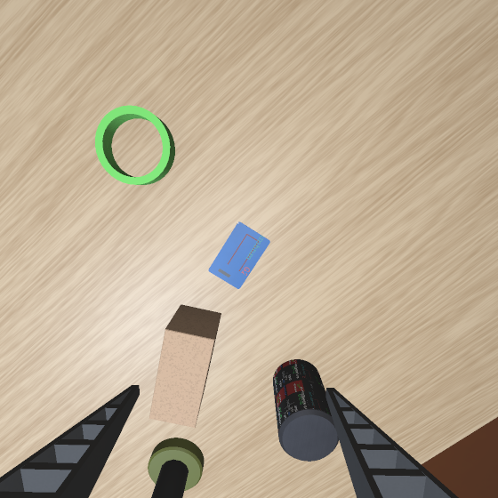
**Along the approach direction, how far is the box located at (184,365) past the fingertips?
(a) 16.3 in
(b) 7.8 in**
(b) 7.8 in

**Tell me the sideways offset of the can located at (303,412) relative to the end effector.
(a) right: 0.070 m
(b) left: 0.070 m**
(a) right: 0.070 m

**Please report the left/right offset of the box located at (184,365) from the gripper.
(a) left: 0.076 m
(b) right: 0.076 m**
(a) left: 0.076 m

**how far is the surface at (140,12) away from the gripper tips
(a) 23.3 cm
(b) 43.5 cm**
(b) 43.5 cm

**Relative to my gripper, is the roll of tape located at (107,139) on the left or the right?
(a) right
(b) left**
(b) left

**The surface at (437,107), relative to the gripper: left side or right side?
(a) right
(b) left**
(a) right

